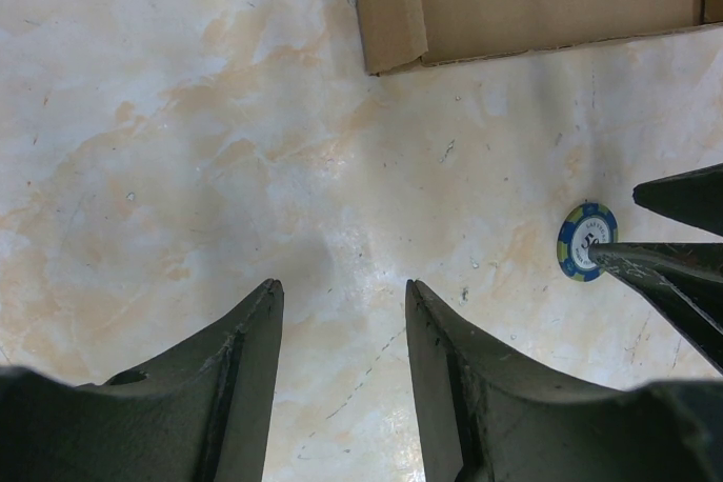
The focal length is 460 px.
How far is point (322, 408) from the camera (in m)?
0.183
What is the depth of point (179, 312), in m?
0.155
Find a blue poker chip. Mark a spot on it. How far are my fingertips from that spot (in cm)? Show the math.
Where the fingertips would meet: pixel (343, 292), depth ≈ 14.9 cm
Blue poker chip: pixel (590, 223), depth ≈ 22.4 cm
Forward = object depth - fingertip depth = 22.4 - 14.9 = 7.5 cm
Right of the fingertips ≈ 12.3 cm
Down from the fingertips ≈ -2.4 cm
Total distance = sqrt(forward^2 + right^2 + down^2) = sqrt(7.5^2 + 12.3^2 + (-2.4)^2) = 14.6 cm
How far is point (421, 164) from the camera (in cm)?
18.4
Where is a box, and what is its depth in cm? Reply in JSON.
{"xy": [501, 9], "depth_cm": 18.5}
